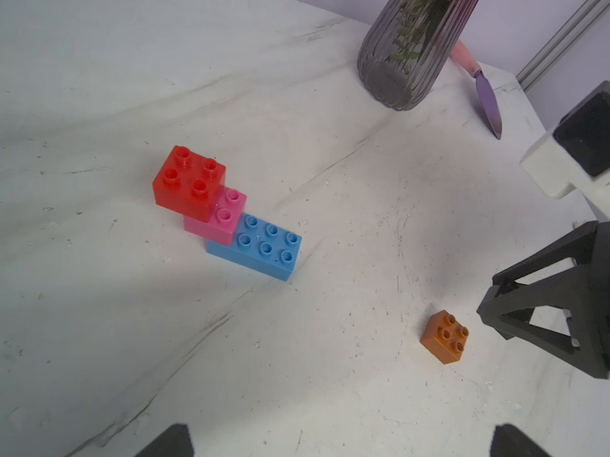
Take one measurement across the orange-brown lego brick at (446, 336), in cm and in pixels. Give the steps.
Real size ≈ 3.6 cm
Edge pixels: (431, 353), (458, 324)
Size in the image = √((458 - 431)² + (353 - 324)²) = 40 px
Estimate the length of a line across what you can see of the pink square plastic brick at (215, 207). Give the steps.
Real size ≈ 3.6 cm
Edge pixels: (204, 237), (224, 185)
Size in the image = √((224 - 204)² + (237 - 185)²) = 56 px
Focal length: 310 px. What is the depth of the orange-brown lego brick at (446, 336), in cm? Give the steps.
Distance = focal length × real size / size in the image = 310 × 3.6 / 40 = 27.9 cm
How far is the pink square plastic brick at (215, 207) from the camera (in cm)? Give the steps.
Distance = focal length × real size / size in the image = 310 × 3.6 / 56 = 19.9 cm
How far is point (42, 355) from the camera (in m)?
0.169
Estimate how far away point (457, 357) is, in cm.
26.9
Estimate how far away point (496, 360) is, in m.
0.313
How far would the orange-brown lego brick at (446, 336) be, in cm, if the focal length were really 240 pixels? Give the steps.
Distance = focal length × real size / size in the image = 240 × 3.6 / 40 = 21.6 cm
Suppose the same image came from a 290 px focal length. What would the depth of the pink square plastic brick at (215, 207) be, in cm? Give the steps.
Distance = focal length × real size / size in the image = 290 × 3.6 / 56 = 18.6 cm
